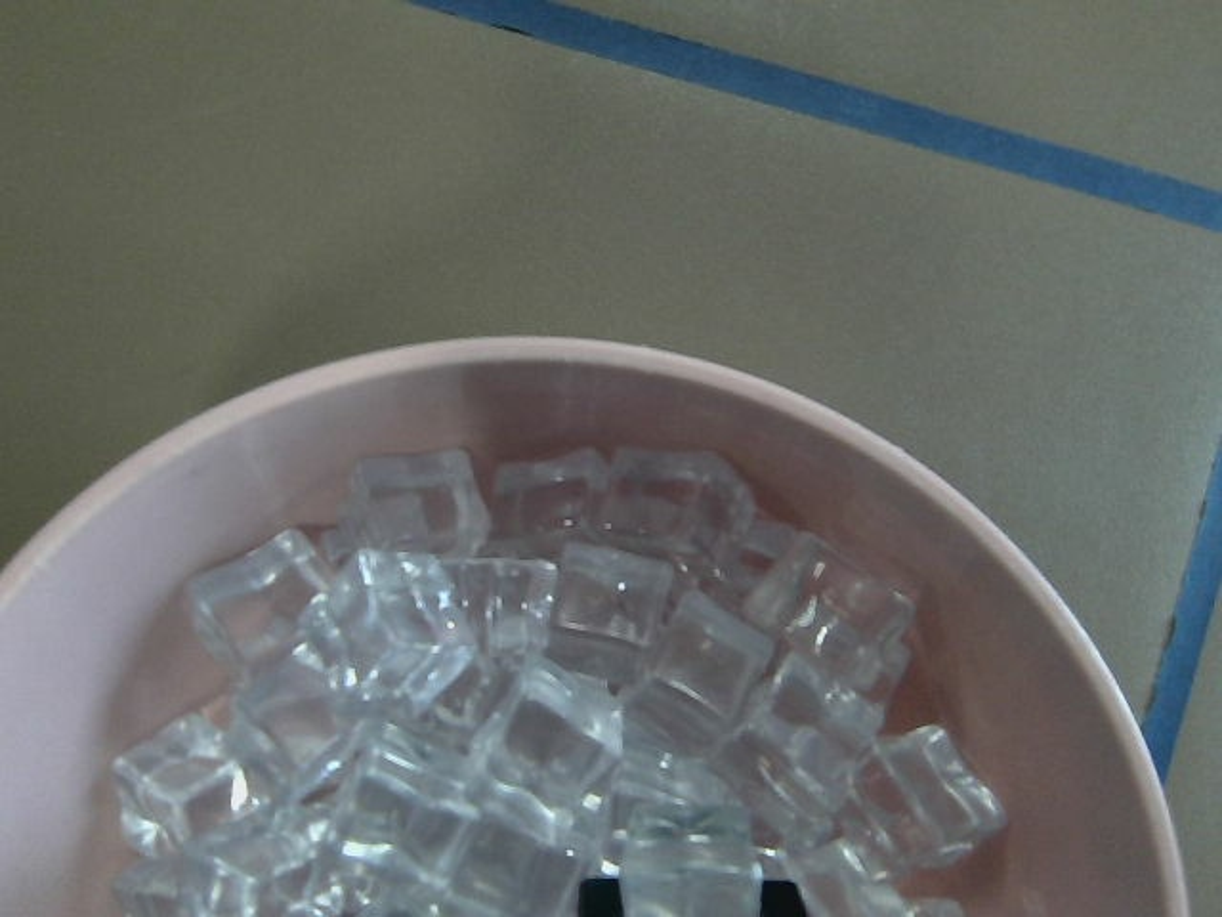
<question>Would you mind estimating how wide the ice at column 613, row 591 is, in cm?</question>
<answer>2.0 centimetres</answer>
